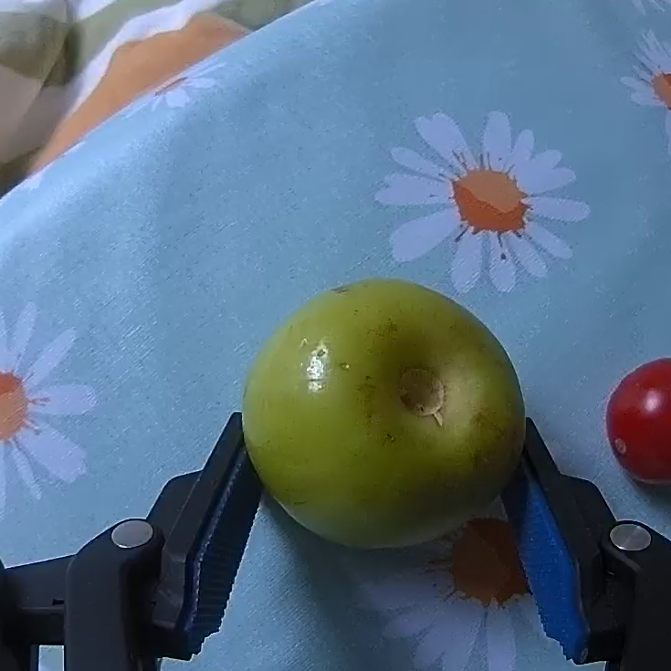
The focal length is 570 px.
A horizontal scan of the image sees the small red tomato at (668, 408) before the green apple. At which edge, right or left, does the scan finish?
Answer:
left
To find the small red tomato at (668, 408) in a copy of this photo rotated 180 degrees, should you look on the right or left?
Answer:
left
